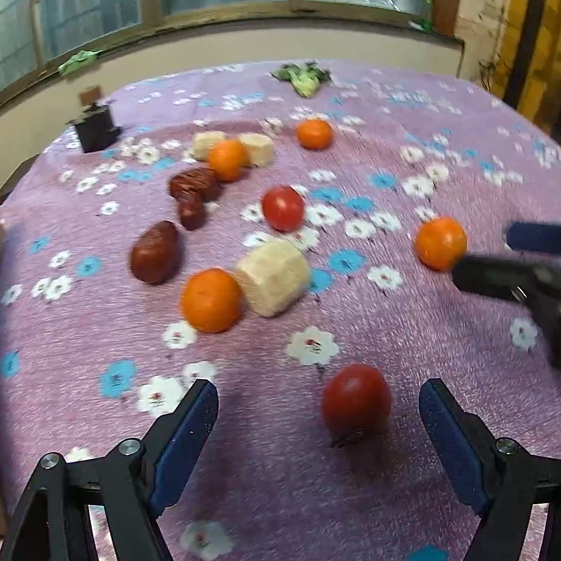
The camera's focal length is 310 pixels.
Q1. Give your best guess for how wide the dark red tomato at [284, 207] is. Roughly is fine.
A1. Approximately 0.03 m

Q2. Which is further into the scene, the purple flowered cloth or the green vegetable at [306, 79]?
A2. The green vegetable

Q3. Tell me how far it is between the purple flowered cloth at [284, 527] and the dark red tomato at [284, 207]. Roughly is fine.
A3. Approximately 0.18 m

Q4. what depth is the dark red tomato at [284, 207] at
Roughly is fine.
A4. Approximately 0.19 m

